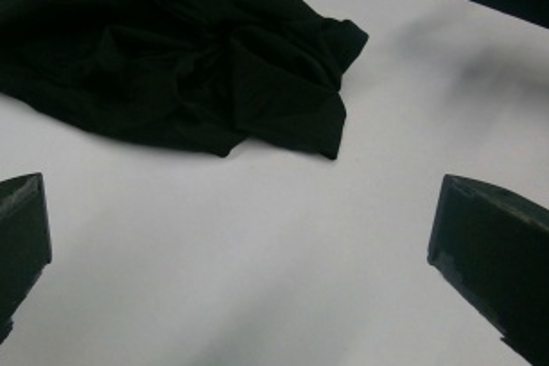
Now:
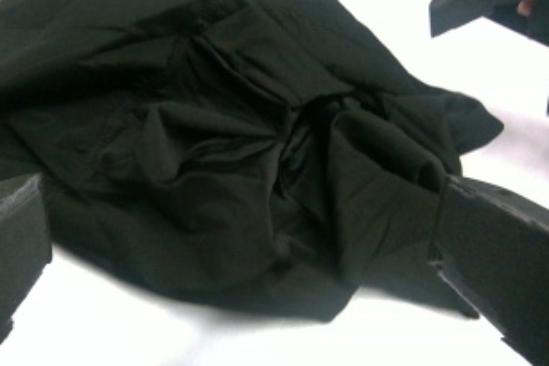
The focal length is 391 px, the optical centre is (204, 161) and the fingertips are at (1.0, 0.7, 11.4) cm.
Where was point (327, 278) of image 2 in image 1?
[224, 130]
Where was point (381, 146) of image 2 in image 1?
[269, 49]
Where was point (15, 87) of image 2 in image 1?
[18, 21]
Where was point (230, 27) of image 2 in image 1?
out of view
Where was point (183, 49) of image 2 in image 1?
out of view
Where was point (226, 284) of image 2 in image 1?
[148, 122]
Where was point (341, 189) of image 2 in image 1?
[234, 73]
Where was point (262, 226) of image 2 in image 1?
[170, 88]
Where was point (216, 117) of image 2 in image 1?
[150, 34]
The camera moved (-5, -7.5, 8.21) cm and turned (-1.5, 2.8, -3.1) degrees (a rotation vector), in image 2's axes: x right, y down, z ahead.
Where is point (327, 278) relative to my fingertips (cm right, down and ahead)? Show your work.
In image 1: (224, 130)
Lens distortion: small
With the camera's turn undone = (224, 130) rotated by (1.5, -2.8, 3.1) degrees = (207, 120)
Shift in y = 120 - 278 = -158 px
Pixels from centre = 120 - 161 = -41 px
Depth = (focal length * move down - pixels from centre * move ahead) / shift = (391 * (-7.5) - (-41) * 8.21) / (-158) = (-2932.5 - (-336.61)) / (-158) = -2595.89 / (-158) = 16.4 cm
Right of the camera = (x - centre x) * depth / focal length = (327 - 204) * 16.4 / 391 = 5.2 cm
Down from the camera = (y - centre y) * depth / focal length = (278 - 161) * 16.4 / 391 = 4.9 cm
From the fingertips = (right, down, depth) - fingertips = (5.2, 4.9, 16.4) - (1.0, 0.7, 11.4) = (4.2, 4.2, 5.0) cm
If I closed now, would that point be between the fingertips? no
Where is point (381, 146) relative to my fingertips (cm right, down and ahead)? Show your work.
In image 1: (269, 49)
Lens distortion: small
With the camera's turn undone = (269, 49) rotated by (1.5, -2.8, 3.1) degrees = (256, 42)
Shift in x = 256 - 381 = -125 px
Pixels from centre = 256 - 204 = 52 px
Depth = (focal length * move right - pixels from centre * move ahead) / shift = (391 * (-5) - 52 * 8.21) / (-125) = (-1955 - 426.92) / (-125) = -2381.92 / (-125) = 19.1 cm
Right of the camera = (x - centre x) * depth / focal length = (381 - 204) * 19.1 / 391 = 8.6 cm
Down from the camera = (y - centre y) * depth / focal length = (146 - 161) * 19.1 / 391 = -0.7 cm
From the fingertips = (right, down, depth) - fingertips = (8.6, -0.7, 19.1) - (1.0, 0.7, 11.4) = (7.6, -1.4, 7.7) cm
If I closed now, would that point be between the fingertips? no
